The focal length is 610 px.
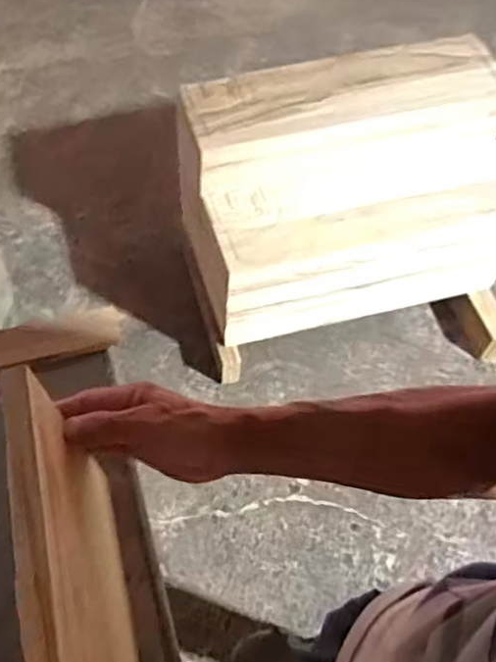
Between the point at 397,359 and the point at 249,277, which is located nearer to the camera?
the point at 249,277

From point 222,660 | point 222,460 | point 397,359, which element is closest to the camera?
point 222,460

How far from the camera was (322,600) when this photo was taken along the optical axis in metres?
1.24

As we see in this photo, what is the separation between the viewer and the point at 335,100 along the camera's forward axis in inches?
50.36

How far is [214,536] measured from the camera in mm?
1305

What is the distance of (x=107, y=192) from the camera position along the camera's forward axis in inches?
68.06

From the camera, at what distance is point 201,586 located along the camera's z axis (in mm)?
1250

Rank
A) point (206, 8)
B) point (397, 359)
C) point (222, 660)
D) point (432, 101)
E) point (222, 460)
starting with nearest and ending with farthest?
point (222, 460) → point (222, 660) → point (432, 101) → point (397, 359) → point (206, 8)

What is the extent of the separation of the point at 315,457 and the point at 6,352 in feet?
1.12

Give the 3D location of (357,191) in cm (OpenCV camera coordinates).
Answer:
(22.1, -28.5, 133.2)

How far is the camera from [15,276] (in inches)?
62.81

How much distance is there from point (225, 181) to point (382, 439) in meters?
0.94

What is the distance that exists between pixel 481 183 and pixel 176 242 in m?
0.75

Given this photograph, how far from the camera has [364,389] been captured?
59.50 inches

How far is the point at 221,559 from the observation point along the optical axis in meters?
1.28

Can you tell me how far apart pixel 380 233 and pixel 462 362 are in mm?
452

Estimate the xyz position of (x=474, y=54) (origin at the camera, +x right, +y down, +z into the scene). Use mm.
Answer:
(448, -550, 1333)

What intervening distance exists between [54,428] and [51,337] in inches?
9.06

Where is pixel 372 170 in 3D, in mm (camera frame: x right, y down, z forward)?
(249, -328, 1330)

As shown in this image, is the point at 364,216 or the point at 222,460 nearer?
the point at 222,460

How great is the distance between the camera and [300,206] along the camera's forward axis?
1301mm

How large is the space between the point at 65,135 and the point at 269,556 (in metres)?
1.28

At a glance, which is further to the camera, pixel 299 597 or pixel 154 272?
pixel 154 272
